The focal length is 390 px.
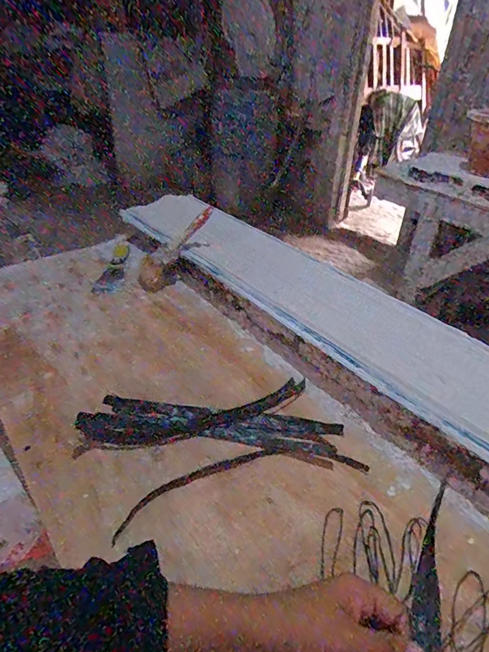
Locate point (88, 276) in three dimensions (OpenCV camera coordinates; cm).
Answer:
(-33.5, -10.6, 83.1)

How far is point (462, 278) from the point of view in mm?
1256

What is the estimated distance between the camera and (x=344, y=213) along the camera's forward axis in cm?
262.5

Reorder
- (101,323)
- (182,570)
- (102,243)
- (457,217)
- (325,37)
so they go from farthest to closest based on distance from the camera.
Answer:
(325,37) > (457,217) > (102,243) > (101,323) > (182,570)

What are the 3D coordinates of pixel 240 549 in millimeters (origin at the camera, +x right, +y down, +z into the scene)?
(-4, 221, 382)

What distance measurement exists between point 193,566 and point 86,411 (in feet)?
0.703

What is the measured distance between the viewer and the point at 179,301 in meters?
0.709

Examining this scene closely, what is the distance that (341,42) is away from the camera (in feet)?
6.722

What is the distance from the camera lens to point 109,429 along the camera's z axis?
46.7cm

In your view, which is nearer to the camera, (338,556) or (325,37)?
(338,556)

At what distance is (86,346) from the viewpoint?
585 millimetres

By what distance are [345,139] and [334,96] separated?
0.252 m

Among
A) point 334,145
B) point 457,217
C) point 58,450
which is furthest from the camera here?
point 334,145

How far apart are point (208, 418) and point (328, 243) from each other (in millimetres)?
2224

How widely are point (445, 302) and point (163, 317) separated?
1037 mm

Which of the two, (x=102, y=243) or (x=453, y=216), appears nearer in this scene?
(x=102, y=243)

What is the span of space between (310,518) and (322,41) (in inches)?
94.82

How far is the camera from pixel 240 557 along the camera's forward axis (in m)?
0.377

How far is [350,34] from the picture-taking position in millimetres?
2033

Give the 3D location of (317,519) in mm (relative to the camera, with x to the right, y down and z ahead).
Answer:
(77, 204, 409)

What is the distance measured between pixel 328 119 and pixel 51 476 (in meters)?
2.425

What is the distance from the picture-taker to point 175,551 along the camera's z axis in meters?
0.375

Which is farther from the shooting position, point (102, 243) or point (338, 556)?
point (102, 243)
